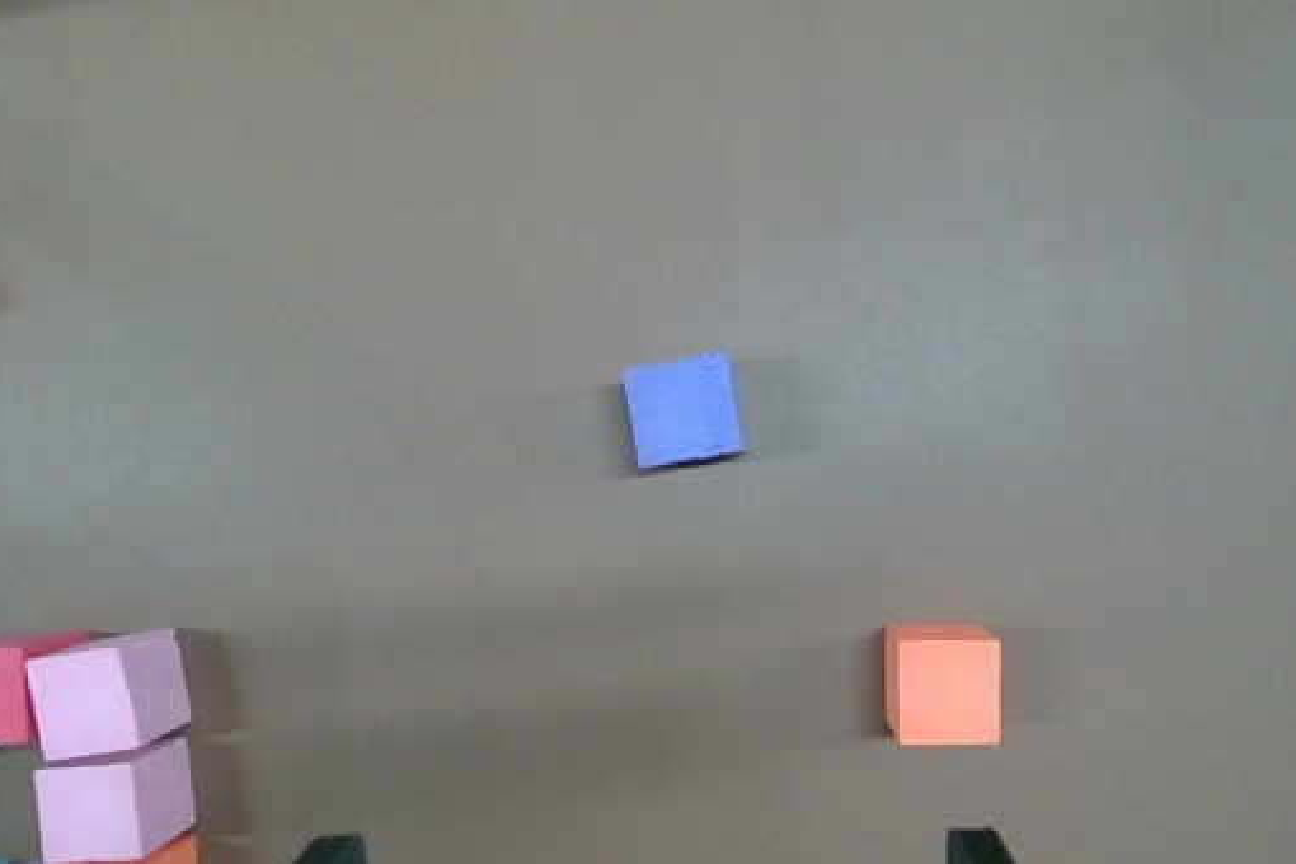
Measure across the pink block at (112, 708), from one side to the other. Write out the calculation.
True size ≈ 6.8 cm
Edge pixels: (100, 641), (120, 751)
Size in the image = √((120 − 100)² + (751 − 641)²) = 112 px
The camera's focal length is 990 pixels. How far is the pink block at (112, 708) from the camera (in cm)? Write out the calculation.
Distance = focal length × true size ÷ size in the image = 990 × 6.8 ÷ 112 = 60.1 cm
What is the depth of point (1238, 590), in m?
0.62
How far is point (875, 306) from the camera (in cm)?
62.5
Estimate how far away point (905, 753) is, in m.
0.63
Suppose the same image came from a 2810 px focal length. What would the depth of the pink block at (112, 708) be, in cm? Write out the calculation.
Distance = focal length × true size ÷ size in the image = 2810 × 6.8 ÷ 112 = 170.6 cm
